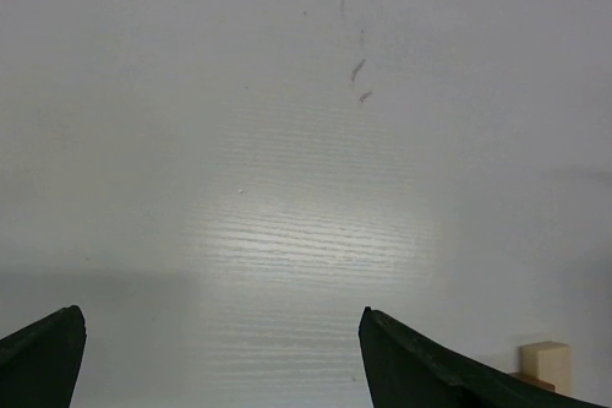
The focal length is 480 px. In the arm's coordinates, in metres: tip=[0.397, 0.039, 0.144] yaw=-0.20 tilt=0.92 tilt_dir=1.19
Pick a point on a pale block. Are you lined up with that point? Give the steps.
Pale block: pixel (546, 360)
Where the gripper would land if lowered vertically: (177, 298)
Offset right in the picture: about 0.254 m
Offset up in the picture: about -0.049 m
Picture right, in the arm's axes = (cos(yaw), sin(yaw)) = (cos(-0.20), sin(-0.20)) = (0.980, -0.199)
Picture up, in the arm's axes = (-sin(yaw), cos(yaw)) = (0.199, 0.980)
Move = offset right * picture right + offset up * picture up = 0.254 * (0.980, -0.199) + (-0.049) * (0.199, 0.980) = (0.239, -0.099) m
Target = tip + move = (0.397, 0.039) + (0.239, -0.099) = (0.636, -0.060) m
Distance to move = sqrt(0.239^2 + (-0.099)^2) = 0.259 m
Lined up (within 0.02 m)? 0.259 >= 0.02, so no
